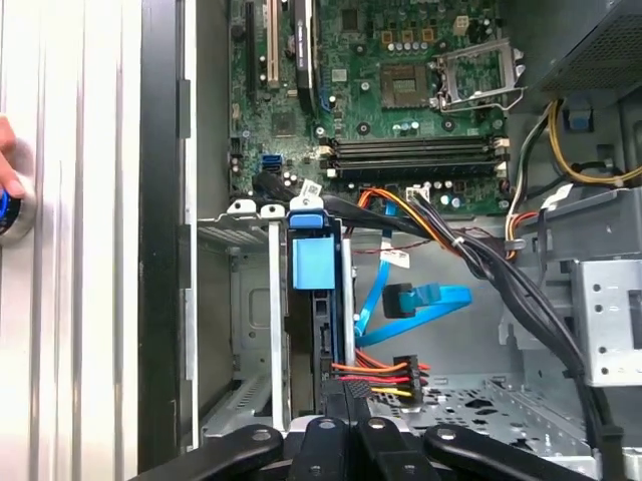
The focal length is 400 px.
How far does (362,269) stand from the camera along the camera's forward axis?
0.354 meters

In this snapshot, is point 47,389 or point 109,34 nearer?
point 47,389

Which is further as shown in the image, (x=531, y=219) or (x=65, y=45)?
(x=65, y=45)

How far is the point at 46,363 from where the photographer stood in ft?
1.205

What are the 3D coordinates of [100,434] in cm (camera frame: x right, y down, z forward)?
(-19.9, 17.3, 36.0)

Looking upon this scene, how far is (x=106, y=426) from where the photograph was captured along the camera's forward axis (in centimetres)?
36.1

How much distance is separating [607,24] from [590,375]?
0.673 ft

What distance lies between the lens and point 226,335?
332mm

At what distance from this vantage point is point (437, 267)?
35.8cm

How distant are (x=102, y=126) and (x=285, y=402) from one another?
13.02 inches

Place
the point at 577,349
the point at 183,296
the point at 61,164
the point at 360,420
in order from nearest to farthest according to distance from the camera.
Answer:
1. the point at 360,420
2. the point at 183,296
3. the point at 577,349
4. the point at 61,164

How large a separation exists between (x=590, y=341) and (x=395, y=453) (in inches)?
5.87

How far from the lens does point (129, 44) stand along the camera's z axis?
0.393 metres

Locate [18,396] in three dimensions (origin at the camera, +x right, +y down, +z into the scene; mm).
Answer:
(-279, 140, 365)

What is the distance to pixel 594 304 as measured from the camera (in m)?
0.193

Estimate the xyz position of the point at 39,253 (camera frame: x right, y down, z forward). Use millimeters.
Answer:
(-267, 8, 377)

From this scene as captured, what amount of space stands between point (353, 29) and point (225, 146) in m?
0.161

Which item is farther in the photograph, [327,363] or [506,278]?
[506,278]

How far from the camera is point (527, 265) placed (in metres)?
0.300

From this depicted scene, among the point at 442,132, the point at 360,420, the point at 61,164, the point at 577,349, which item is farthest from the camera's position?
the point at 61,164

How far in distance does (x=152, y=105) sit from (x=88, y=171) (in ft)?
0.758

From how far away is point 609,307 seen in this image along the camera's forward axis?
192mm

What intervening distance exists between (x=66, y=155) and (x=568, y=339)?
44.4cm
